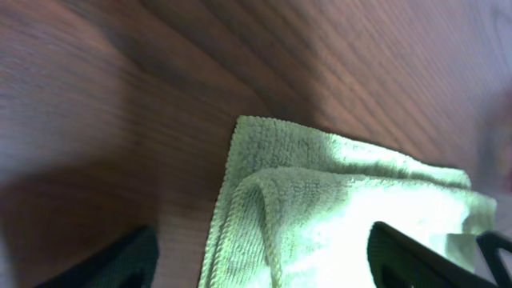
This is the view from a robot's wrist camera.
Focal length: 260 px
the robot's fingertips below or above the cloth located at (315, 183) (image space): below
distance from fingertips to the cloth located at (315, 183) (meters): 0.041
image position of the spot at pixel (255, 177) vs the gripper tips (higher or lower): higher
